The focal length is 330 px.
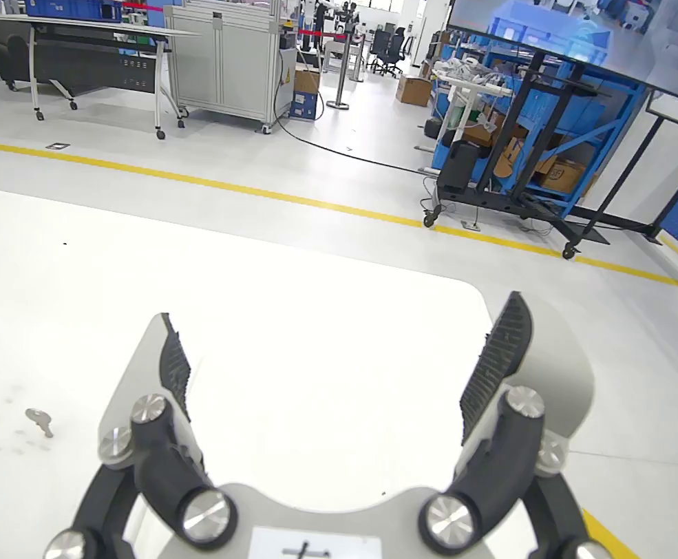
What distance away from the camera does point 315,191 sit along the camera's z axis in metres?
2.362

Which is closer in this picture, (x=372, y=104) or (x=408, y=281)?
(x=408, y=281)

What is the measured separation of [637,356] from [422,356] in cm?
173.2

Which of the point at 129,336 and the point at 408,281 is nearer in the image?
the point at 129,336

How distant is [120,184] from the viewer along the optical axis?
6.580 feet

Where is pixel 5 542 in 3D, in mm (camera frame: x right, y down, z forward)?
(-229, 181, 177)

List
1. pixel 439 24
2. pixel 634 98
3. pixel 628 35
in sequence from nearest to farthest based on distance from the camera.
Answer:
pixel 628 35, pixel 634 98, pixel 439 24

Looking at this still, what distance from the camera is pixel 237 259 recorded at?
0.468 metres

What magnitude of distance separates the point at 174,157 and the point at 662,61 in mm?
2977

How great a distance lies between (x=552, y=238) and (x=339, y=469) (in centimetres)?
263.0

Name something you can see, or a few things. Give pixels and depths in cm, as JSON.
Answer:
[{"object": "key", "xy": [40, 422], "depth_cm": 23.8}]

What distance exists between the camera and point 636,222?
256.9 cm

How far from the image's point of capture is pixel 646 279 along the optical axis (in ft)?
6.921

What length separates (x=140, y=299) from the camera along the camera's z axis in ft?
1.222

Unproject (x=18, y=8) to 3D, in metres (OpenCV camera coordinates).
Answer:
(-3.052, -2.627, 2.672)

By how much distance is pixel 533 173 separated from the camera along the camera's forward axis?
98.86 inches

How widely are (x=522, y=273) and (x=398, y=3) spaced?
6.000m

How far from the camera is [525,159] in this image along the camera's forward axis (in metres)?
2.345
